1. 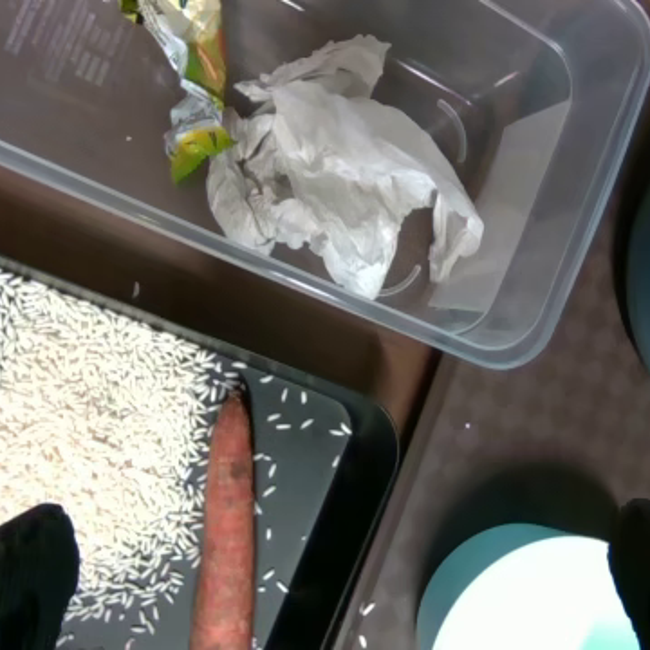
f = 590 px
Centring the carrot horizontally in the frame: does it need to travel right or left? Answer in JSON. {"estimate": "right"}
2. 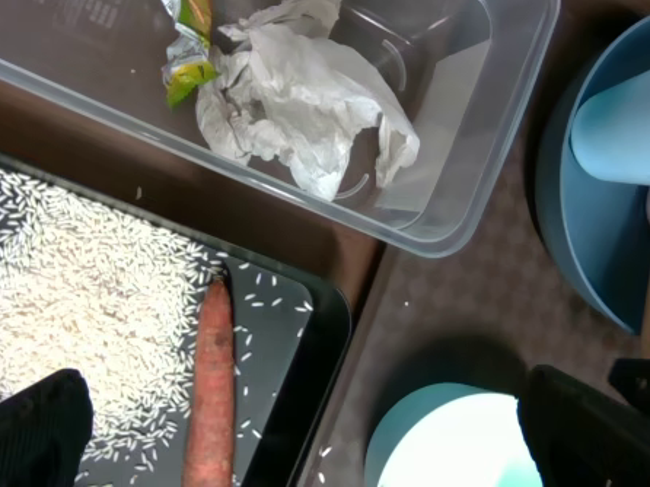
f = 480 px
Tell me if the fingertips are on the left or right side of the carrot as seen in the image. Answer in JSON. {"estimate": "right"}
